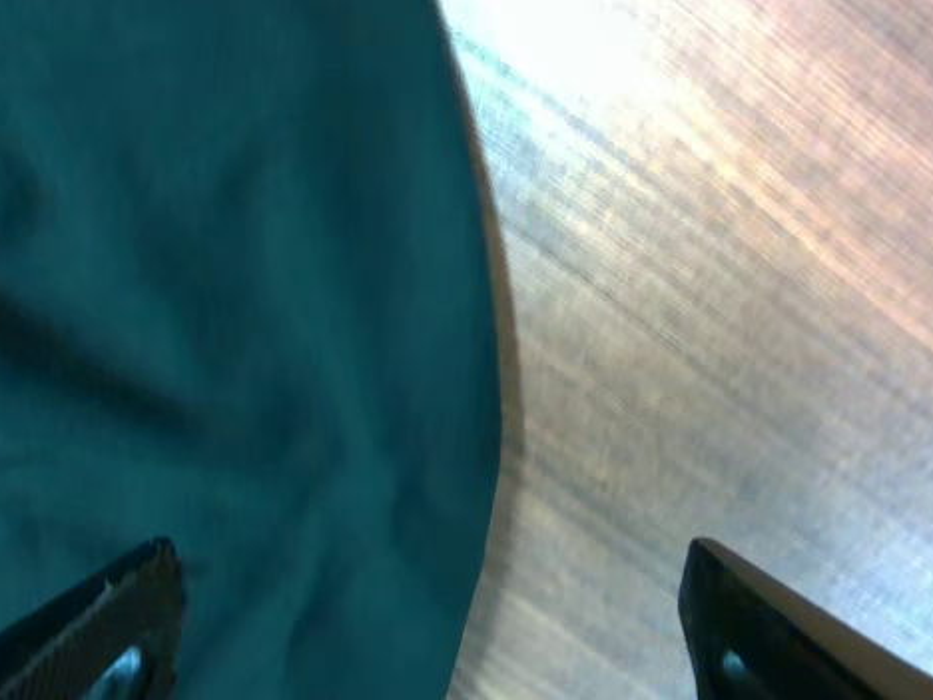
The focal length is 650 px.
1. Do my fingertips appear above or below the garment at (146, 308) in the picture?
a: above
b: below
b
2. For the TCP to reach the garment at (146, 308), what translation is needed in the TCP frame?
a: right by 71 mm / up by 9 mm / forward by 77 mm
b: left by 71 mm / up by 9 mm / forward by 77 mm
b
